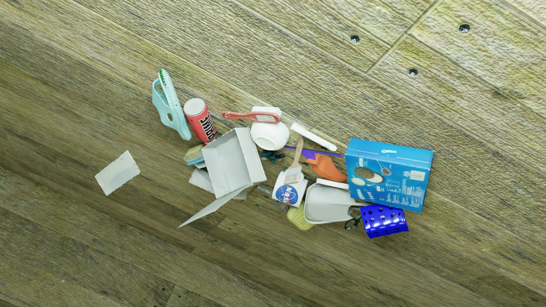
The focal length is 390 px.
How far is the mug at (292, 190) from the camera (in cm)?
122.8
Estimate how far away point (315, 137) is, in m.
1.00
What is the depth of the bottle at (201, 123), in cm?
111.5
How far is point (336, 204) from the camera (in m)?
1.17
